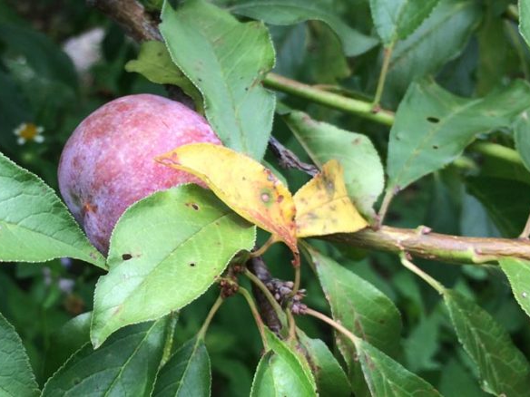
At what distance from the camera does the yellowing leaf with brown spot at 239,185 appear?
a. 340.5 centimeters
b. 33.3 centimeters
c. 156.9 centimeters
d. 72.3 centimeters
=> b. 33.3 centimeters
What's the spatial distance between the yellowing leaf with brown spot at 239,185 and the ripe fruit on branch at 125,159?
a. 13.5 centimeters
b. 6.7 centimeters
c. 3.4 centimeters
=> c. 3.4 centimeters
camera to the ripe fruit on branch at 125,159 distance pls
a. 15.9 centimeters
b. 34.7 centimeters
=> b. 34.7 centimeters
